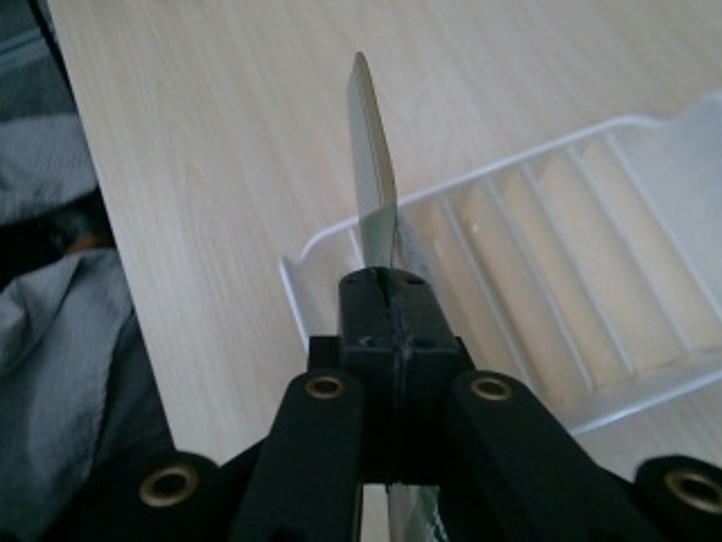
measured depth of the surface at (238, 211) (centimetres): 35.2
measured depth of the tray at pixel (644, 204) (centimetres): 31.4
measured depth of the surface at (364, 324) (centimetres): 8.8
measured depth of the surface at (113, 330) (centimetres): 41.1
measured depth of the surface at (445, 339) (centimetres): 8.3
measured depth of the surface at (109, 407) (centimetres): 41.1
